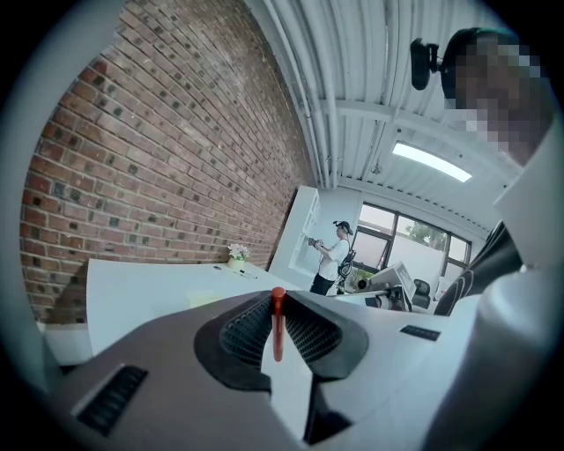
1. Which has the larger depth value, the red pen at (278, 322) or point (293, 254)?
Looks like point (293, 254).
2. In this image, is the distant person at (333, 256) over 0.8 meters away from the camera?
yes
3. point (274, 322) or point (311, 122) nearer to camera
Point (274, 322) is closer.
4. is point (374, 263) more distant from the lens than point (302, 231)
yes
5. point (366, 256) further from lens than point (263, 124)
yes
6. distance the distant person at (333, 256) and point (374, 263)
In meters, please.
That's roughly 1.80 meters.
